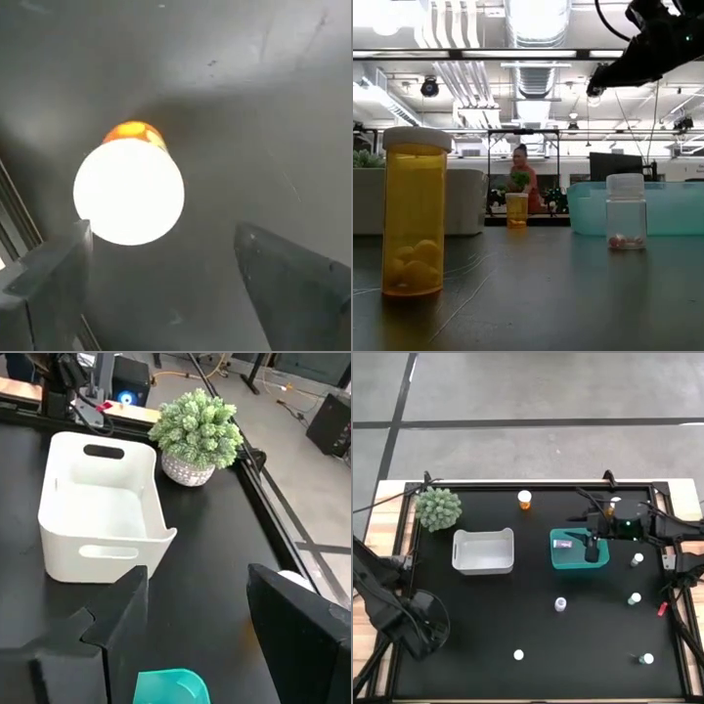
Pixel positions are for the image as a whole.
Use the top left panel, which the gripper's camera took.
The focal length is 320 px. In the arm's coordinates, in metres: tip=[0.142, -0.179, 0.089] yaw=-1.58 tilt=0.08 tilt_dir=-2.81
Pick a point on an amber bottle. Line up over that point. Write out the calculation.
Amber bottle: pixel (129, 190)
Where the gripper would land: (159, 199)
Offset right in the image ~ -0.012 m
Offset up in the image ~ 0.004 m
Image right, in the arm's axes = (cos(yaw), sin(yaw)) = (cos(-1.58), sin(-1.58)) = (-0.009, -1.000)
Image up, in the arm's axes = (-sin(yaw), cos(yaw)) = (1.000, -0.009)
Move = offset right * image right + offset up * image up = -0.012 * (-0.009, -1.000) + 0.004 * (1.000, -0.009) = (0.004, 0.012) m
New position = tip + move = (0.142, -0.179) + (0.004, 0.012) = (0.146, -0.167) m
Distance to move = sqrt(0.004**2 + 0.012**2) = 0.013 m
Lined up before the move (within 0.02 m)? 0.013 < 0.02, so yes
